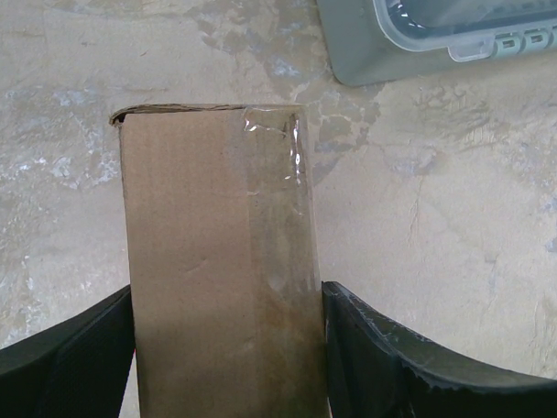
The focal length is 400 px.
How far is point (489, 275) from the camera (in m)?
0.35
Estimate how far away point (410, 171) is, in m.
0.34
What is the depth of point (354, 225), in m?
0.33
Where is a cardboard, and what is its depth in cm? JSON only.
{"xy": [215, 173], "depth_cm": 12.3}
